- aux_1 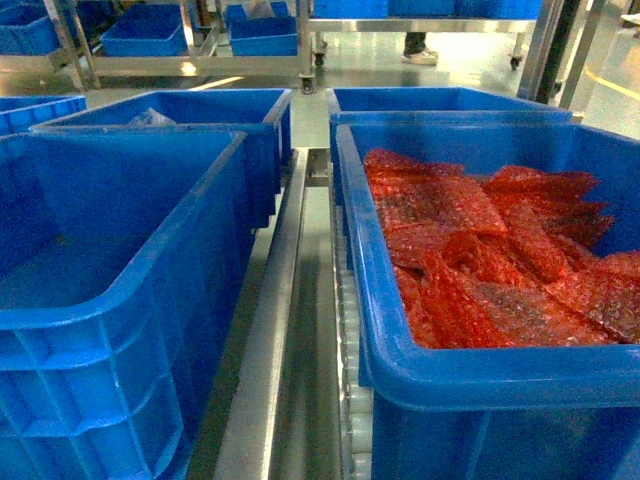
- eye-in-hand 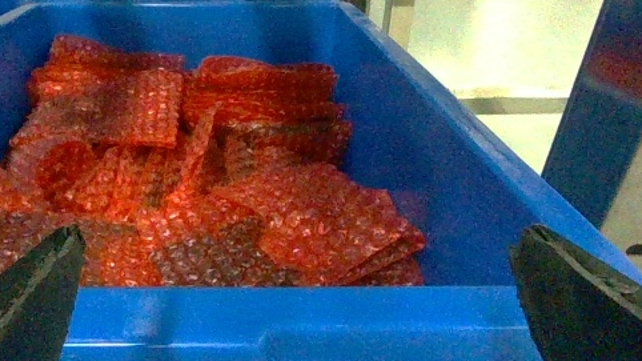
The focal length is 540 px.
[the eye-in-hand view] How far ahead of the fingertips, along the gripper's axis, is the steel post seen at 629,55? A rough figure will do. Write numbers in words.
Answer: One hundred forty-five millimetres.
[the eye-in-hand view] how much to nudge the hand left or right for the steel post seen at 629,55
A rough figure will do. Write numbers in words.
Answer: Right: one hundred fifty-nine millimetres.
